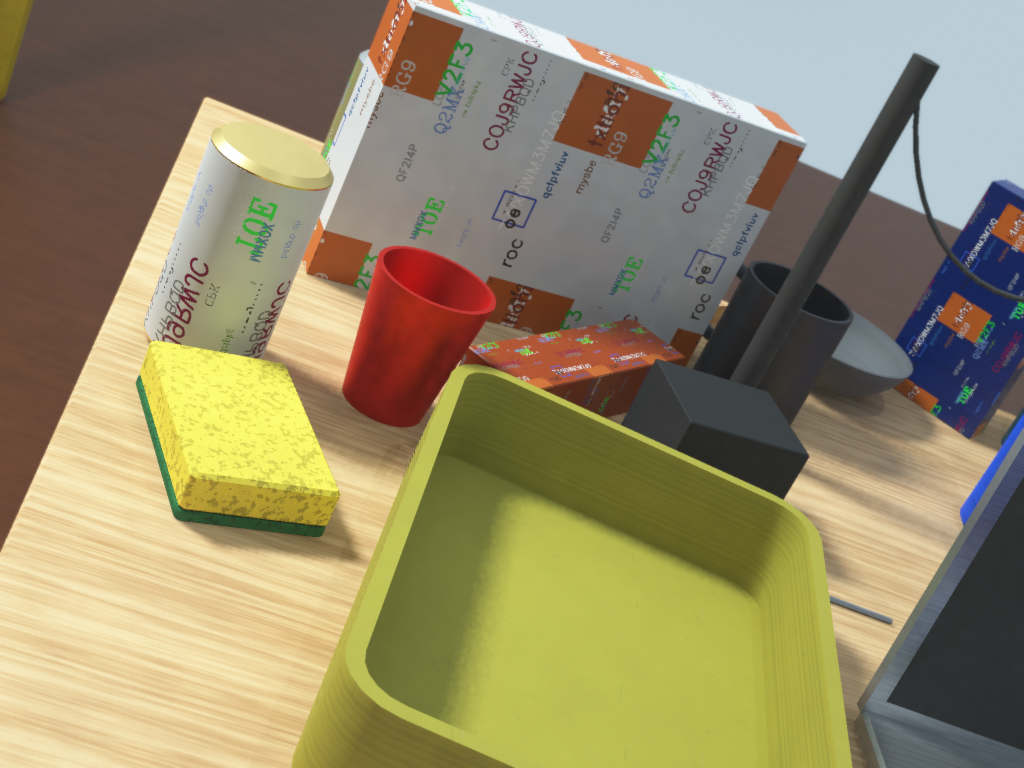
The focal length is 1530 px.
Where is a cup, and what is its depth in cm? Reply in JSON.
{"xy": [413, 333], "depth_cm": 81.0}
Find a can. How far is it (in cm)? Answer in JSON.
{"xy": [239, 241], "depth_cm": 76.8}
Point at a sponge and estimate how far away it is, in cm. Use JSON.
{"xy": [234, 441], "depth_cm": 71.2}
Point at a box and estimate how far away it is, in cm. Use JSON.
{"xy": [971, 321], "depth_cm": 120.7}
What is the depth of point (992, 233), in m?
1.19
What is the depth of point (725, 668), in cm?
77.0
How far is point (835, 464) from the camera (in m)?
1.06
